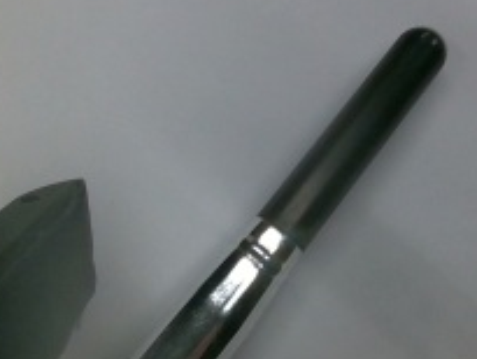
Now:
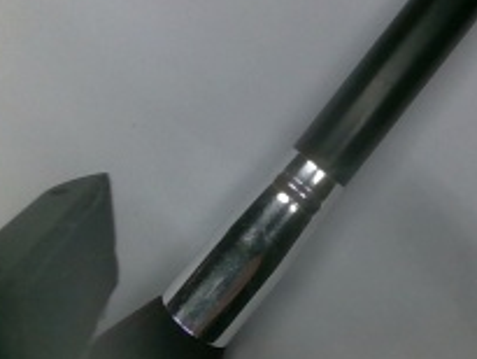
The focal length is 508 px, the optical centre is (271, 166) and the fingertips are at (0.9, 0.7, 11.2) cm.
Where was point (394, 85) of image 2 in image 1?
[342, 162]
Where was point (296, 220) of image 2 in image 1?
[259, 282]
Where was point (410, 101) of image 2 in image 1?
[358, 178]
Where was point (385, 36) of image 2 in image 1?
[333, 124]
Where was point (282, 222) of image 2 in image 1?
[246, 282]
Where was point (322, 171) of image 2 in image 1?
[282, 236]
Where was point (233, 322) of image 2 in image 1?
out of view
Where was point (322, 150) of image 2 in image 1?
[282, 217]
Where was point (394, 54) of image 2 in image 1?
[341, 139]
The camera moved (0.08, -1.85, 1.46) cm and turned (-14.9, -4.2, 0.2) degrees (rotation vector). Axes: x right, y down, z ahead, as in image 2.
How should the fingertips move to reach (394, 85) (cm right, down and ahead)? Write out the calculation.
In image 1: (342, 162)
Lens distortion: small
Corrected for the turn = (342, 162) rotated by (14.9, 4.2, -0.2) degrees = (384, 25)
Shift in y = 25 − 85 = -60 px
Pixels from centre = 25 − 166 = -141 px
Depth = (focal length × move down − pixels from centre × move ahead) ÷ shift = (508 × (-1.85) − (-141) × 1.46) ÷ (-60) = (-939.8 − (-205.86)) ÷ (-60) = -733.94 ÷ (-60) = 12.2 cm
Right of the camera = (x − centre x) × depth ÷ focal length = (394 − 271) × 12.2 ÷ 508 = 3.0 cm
Down from the camera = (y − centre y) × depth ÷ focal length = (85 − 166) × 12.2 ÷ 508 = -1.9 cm
From the fingertips = (right, down, depth) − fingertips = (3.0, -1.9, 12.2) − (0.9, 0.7, 11.2) = (2.1, -2.6, 1.0) cm
Would the fingertips close on that exact spot? no
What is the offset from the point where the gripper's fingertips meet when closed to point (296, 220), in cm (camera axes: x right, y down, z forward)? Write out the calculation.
In image 1: (259, 282)
Lens distortion: small
Corrected for the turn = (259, 282) rotated by (14.9, 4.2, -0.2) degrees = (296, 148)
Shift in y = 148 − 220 = -72 px
Pixels from centre = 148 − 166 = -18 px
Depth = (focal length × move down − pixels from centre × move ahead) ÷ shift = (508 × (-1.85) − (-18) × 1.46) ÷ (-72) = (-939.8 − (-26.28)) ÷ (-72) = -913.52 ÷ (-72) = 12.7 cm
Right of the camera = (x − centre x) × depth ÷ focal length = (296 − 271) × 12.7 ÷ 508 = 0.6 cm
Down from the camera = (y − centre y) × depth ÷ focal length = (220 − 166) × 12.7 ÷ 508 = 1.3 cm
From the fingertips = (right, down, depth) − fingertips = (0.6, 1.3, 12.7) − (0.9, 0.7, 11.2) = (-0.3, 0.6, 1.5) cm
Would the fingertips close on that exact spot? maybe
